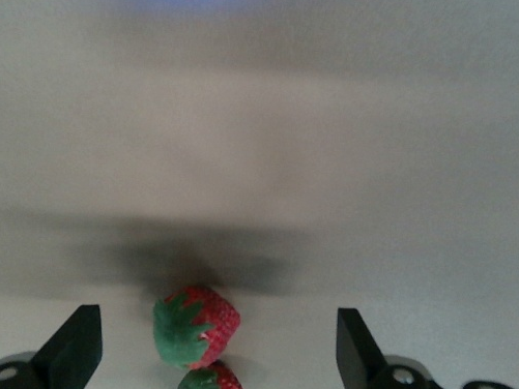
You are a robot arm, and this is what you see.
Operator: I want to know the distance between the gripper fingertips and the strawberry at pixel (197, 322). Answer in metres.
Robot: About 0.013m
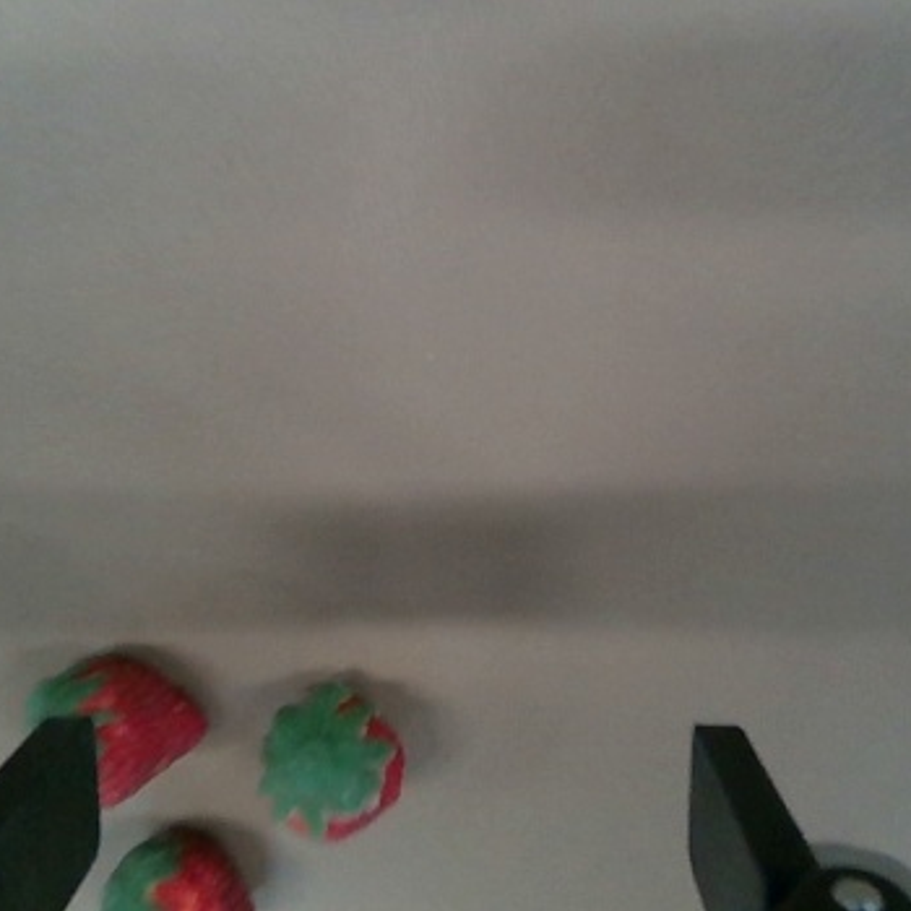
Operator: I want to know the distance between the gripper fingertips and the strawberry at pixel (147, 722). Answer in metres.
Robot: About 0.081m
